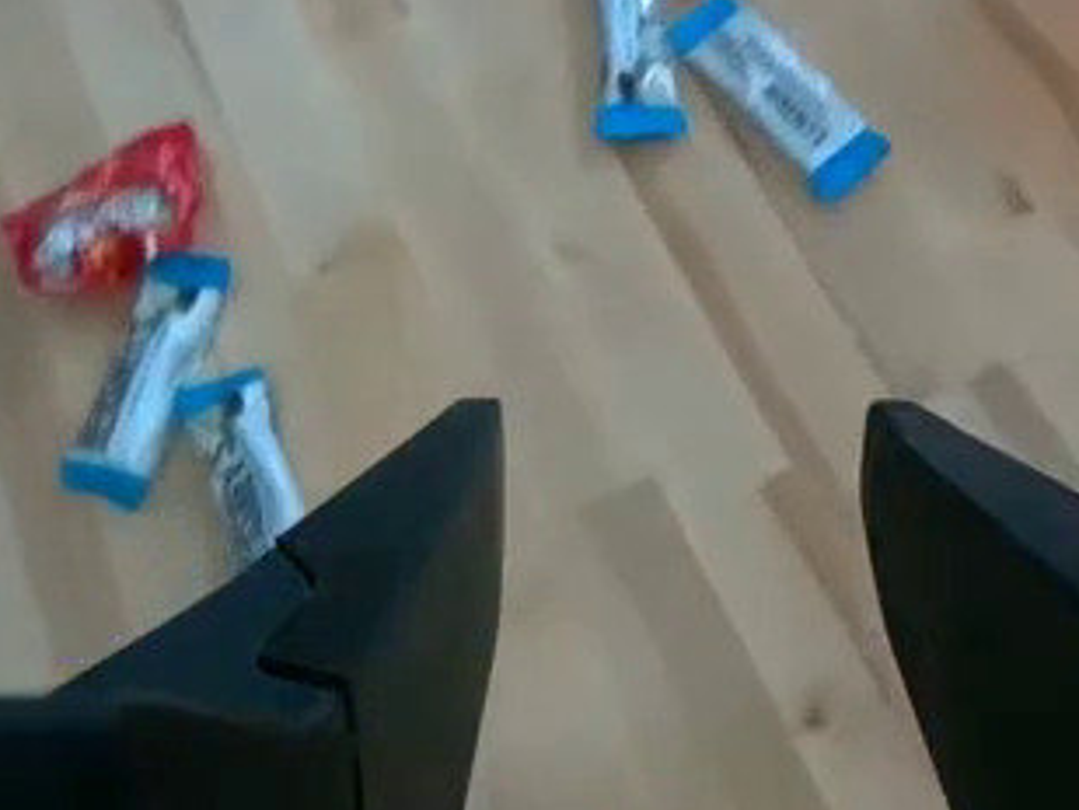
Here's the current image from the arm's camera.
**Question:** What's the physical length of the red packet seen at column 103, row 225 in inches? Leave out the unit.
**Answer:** 2.9

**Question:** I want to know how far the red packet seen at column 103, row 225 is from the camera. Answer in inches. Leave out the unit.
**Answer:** 16.4

